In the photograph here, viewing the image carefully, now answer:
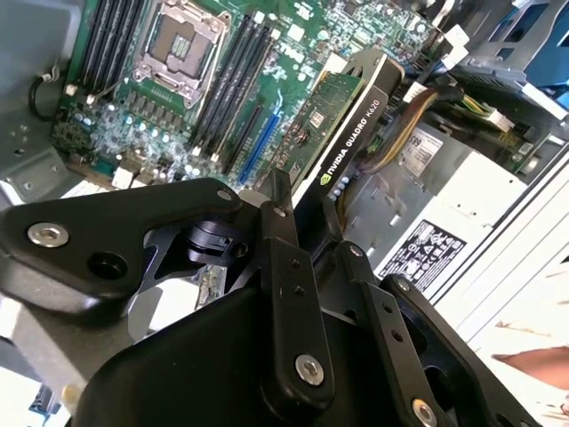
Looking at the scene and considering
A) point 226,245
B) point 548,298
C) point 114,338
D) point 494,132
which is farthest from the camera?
point 548,298

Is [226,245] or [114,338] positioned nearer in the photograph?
[114,338]

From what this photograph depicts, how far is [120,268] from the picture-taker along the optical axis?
0.070m

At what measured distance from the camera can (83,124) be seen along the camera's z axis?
1.248 feet

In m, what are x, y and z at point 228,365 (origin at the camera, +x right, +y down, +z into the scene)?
(-0.010, 0.028, 0.065)

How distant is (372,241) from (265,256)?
0.842ft

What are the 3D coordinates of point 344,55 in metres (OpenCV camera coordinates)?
(0.063, -0.163, 0.363)

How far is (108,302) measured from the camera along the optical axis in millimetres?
63

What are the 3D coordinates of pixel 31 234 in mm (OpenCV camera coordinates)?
(-47, 4, 64)

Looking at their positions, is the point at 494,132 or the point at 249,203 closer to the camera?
the point at 249,203

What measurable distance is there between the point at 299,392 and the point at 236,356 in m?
0.014

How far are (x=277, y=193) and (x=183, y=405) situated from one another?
86mm

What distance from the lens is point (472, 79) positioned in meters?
0.342

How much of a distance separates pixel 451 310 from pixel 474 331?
74 mm

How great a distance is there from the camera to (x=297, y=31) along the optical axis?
1.152 feet

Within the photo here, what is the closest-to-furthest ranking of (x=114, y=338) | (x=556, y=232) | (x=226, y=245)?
(x=114, y=338) → (x=226, y=245) → (x=556, y=232)

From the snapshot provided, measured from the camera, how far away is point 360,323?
9.2 centimetres

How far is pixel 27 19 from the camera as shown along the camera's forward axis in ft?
0.883

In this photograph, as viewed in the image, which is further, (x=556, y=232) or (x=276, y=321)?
(x=556, y=232)

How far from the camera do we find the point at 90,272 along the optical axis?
6.4 centimetres

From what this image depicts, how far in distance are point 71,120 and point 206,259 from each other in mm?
357

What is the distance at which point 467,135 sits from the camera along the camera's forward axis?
0.347 metres

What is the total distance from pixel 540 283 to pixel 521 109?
363mm
